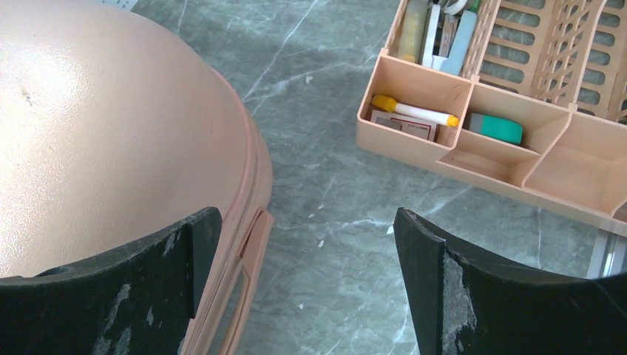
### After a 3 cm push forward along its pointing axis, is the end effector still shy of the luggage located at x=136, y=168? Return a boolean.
False

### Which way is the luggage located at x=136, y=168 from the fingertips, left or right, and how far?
7.7 cm left

